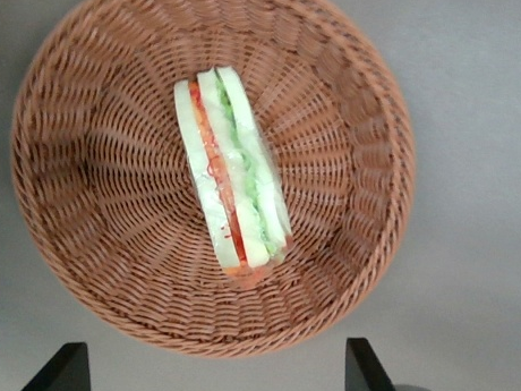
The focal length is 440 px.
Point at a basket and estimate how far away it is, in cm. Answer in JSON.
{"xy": [82, 150], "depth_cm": 35.4}
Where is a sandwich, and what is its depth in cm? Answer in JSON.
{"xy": [233, 178], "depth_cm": 27.1}
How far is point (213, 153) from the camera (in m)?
0.278
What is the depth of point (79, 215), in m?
0.360
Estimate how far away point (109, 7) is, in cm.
28.5
